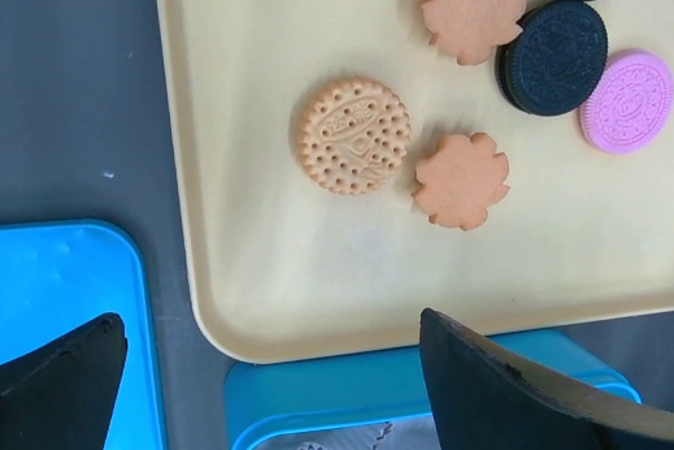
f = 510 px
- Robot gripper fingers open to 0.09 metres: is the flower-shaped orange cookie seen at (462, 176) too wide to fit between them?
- no
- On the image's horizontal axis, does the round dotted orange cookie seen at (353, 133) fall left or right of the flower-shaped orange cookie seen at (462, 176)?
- left
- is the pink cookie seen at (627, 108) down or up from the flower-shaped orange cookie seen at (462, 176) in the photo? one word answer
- up
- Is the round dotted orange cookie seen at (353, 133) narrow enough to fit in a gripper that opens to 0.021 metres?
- no
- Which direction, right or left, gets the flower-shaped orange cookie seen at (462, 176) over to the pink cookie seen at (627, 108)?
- right
